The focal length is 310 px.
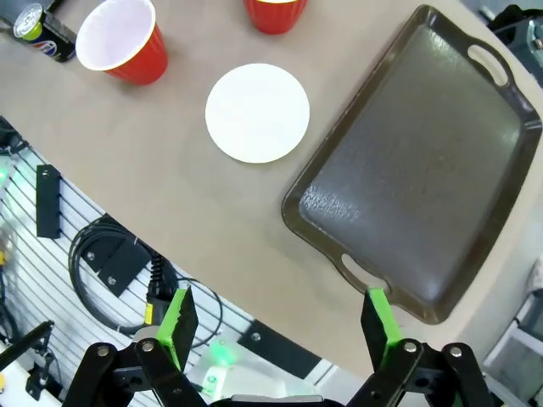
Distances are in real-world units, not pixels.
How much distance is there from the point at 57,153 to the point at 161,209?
192mm

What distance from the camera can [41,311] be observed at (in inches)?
20.68

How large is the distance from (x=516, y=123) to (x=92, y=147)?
645 millimetres

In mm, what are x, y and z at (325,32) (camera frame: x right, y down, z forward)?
(67, -239, 364)

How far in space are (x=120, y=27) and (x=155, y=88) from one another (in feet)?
0.37

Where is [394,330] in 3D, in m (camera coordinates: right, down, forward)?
(0.043, 0.043, 0.099)

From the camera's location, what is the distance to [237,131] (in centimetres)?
32.1

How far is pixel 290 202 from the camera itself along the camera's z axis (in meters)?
0.36

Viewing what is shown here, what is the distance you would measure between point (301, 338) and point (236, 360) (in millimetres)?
205

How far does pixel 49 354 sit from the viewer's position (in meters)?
0.48

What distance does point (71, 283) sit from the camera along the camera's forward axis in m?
0.51

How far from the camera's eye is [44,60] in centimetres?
35.3

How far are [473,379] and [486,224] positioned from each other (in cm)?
40.7

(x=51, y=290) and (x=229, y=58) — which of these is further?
(x=51, y=290)

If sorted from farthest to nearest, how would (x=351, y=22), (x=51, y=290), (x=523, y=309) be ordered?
(x=523, y=309)
(x=51, y=290)
(x=351, y=22)

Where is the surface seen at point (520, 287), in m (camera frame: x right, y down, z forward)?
(1.344, 0.426, 1.273)

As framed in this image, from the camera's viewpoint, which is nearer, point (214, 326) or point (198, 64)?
point (198, 64)

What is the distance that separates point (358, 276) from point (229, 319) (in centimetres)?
26.9

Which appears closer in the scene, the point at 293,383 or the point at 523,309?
the point at 293,383

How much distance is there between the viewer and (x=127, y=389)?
8.7cm

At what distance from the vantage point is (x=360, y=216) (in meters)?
0.38

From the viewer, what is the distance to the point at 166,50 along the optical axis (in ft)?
1.18

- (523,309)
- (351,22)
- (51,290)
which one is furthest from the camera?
(523,309)
